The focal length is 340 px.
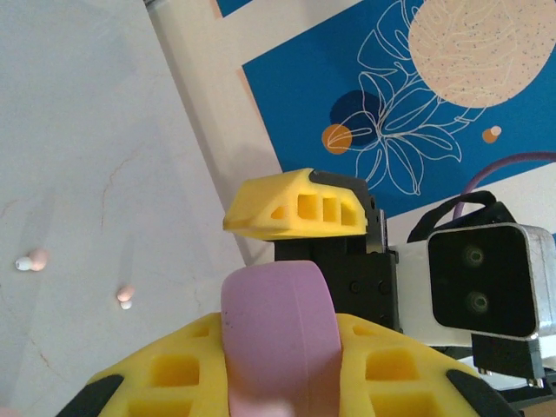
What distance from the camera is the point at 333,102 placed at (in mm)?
701

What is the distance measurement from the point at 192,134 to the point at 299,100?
234 mm

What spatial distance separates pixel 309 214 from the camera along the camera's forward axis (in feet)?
0.456

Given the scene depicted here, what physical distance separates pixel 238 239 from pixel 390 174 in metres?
0.366

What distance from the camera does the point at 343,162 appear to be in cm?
71.0

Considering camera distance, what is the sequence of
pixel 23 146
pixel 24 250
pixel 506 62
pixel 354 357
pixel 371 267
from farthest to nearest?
pixel 506 62 > pixel 23 146 > pixel 24 250 > pixel 371 267 > pixel 354 357

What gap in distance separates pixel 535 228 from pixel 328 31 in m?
0.664

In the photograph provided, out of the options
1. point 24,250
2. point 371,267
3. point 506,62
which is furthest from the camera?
point 506,62

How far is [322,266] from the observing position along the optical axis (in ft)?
0.610

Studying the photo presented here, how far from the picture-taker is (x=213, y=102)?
0.774 metres

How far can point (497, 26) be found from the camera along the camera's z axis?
1.988 feet

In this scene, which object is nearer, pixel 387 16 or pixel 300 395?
pixel 300 395

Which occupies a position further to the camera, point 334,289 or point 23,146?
point 23,146

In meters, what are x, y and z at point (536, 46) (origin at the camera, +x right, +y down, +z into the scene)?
(0.453, -0.284, 0.595)

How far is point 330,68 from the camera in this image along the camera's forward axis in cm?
69.4

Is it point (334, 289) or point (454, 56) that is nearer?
point (334, 289)

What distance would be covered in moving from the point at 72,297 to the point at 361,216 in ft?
1.065

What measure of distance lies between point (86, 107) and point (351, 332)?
49.7cm

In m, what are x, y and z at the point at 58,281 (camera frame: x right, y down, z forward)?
(-0.220, 0.074, 0.338)

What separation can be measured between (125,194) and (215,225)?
8.49 inches

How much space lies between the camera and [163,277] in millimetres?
479

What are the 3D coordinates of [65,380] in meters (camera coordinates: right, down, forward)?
(-0.196, 0.159, 0.311)

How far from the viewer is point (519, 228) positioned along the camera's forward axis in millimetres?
125
